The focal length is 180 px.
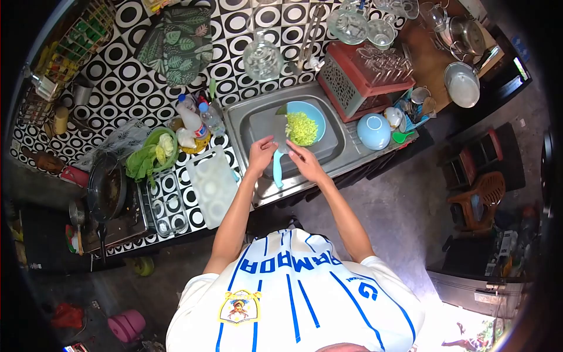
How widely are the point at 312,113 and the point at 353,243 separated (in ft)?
1.783

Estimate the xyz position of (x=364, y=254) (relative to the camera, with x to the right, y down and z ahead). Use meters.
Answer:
(0.227, 0.226, 0.410)

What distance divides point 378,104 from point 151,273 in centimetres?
229.0

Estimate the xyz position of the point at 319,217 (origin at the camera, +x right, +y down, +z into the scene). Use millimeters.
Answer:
(367, 444, 1627)

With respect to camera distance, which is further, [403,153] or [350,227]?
[403,153]

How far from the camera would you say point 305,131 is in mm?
707

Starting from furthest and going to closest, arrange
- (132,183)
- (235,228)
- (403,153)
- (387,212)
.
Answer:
(387,212) → (403,153) → (132,183) → (235,228)

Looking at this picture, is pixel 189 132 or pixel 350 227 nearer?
pixel 350 227

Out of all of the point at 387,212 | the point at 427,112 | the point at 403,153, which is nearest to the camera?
the point at 427,112

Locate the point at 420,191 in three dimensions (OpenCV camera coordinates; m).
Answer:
(1.665, 0.244, 1.661)

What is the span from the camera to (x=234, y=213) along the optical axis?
0.460 m

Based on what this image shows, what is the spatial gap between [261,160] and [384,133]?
618 millimetres

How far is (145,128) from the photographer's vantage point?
674 millimetres

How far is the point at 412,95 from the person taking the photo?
70.1cm

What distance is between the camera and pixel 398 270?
142.9cm

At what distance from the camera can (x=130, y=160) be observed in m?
0.551

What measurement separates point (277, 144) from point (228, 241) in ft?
1.100

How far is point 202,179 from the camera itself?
2.452 ft

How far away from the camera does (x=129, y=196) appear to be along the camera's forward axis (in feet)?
1.927

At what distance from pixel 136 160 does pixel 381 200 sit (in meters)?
1.934

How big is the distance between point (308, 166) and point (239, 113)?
0.490 metres

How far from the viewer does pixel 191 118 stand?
24.81 inches

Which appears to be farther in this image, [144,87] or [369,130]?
[369,130]
